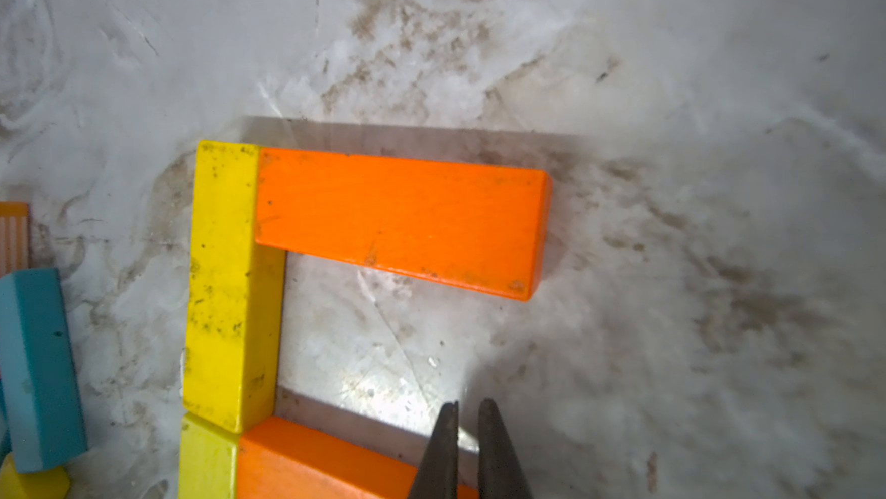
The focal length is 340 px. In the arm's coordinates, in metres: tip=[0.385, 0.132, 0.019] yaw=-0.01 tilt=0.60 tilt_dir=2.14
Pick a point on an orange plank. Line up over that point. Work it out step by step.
Orange plank: pixel (401, 221)
Where the gripper would land: (475, 415)
Error right in the image ≈ -0.016 m
Error up in the image ≈ 0.052 m
Image right, in the arm's axes = (cos(yaw), sin(yaw)) = (cos(-0.01), sin(-0.01)) = (1.000, -0.010)
Image up, in the arm's axes = (-sin(yaw), cos(yaw)) = (0.010, 1.000)
Move = error right × image right + error up × image up = -0.016 × (1.000, -0.010) + 0.052 × (0.010, 1.000) = (-0.015, 0.052) m
Goal = tip + move = (0.385, 0.132) + (-0.015, 0.052) = (0.370, 0.184) m
Length of the move = √((-0.015)² + 0.052²) = 0.054 m
Lined up before the move (within 0.02 m)? 0.054 ≥ 0.02, so no
